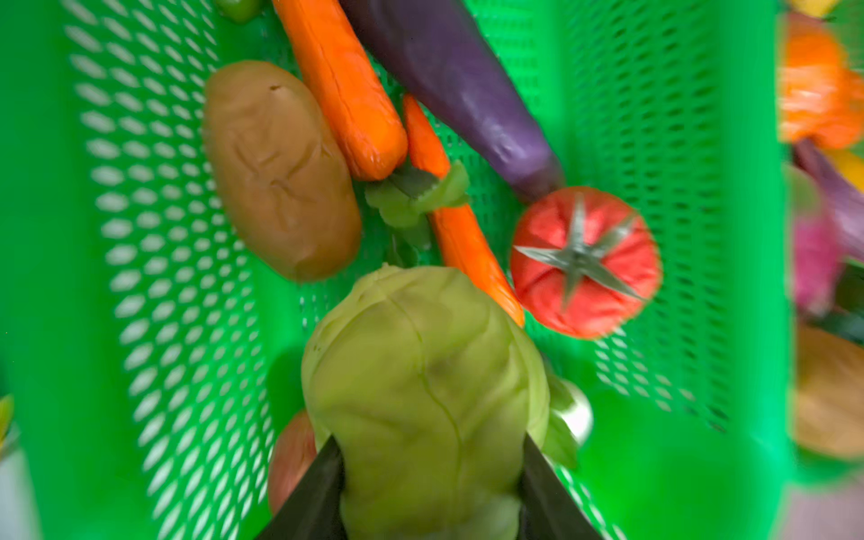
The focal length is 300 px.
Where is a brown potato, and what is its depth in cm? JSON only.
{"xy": [280, 169], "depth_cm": 11.8}
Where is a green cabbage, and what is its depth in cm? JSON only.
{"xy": [427, 389], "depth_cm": 7.2}
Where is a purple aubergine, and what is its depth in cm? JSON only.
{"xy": [424, 40], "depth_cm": 15.0}
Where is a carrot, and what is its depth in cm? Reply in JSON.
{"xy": [340, 77], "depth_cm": 13.7}
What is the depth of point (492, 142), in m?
0.17
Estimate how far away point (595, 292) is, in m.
0.14
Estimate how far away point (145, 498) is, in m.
0.10
